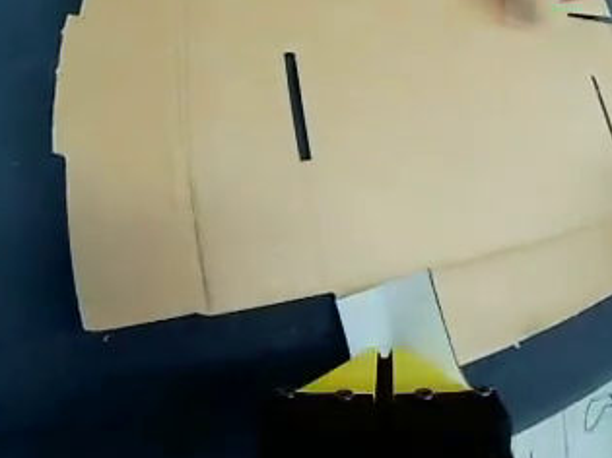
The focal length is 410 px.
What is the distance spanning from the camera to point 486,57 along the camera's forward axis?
171 mm

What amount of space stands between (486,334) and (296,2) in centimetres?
15.4

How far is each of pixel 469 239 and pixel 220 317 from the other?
0.098 meters

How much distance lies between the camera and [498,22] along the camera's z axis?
7.00 inches

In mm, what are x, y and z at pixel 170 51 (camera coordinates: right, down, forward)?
(-51, -62, 132)

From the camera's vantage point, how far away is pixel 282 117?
5.57 inches

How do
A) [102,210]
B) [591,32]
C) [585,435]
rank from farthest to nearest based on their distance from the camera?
[585,435] → [591,32] → [102,210]

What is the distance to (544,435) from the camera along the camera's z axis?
3.360ft

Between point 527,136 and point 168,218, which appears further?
point 527,136

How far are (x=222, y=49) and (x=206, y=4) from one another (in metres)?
0.022

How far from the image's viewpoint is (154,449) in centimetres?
11.8

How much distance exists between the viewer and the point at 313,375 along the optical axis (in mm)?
134

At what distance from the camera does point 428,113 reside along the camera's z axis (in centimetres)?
15.7

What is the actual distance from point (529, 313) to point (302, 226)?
0.102 m

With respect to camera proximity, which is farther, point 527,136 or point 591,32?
point 591,32

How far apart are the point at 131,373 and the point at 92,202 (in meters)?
0.054

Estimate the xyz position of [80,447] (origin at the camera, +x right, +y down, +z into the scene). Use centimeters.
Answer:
(-8.1, 7.4, 11.1)

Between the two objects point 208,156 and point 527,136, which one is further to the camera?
point 527,136

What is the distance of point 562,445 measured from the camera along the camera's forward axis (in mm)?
1036

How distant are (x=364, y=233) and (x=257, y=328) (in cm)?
4.9

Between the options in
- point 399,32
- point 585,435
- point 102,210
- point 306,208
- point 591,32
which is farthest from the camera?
point 585,435

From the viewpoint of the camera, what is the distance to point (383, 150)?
14.9 centimetres

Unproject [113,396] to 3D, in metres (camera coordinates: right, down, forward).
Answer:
(-0.065, 0.055, 0.117)
